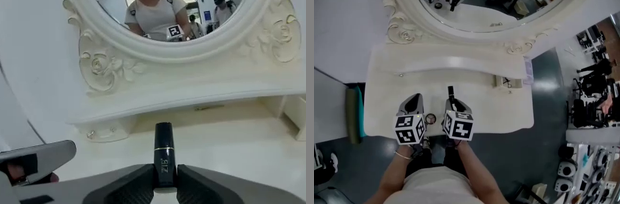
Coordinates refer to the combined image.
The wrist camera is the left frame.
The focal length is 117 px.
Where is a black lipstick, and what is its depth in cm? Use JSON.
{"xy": [164, 147], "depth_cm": 12.1}
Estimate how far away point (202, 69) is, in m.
0.292
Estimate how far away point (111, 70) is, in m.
0.312
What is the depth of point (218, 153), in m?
0.207
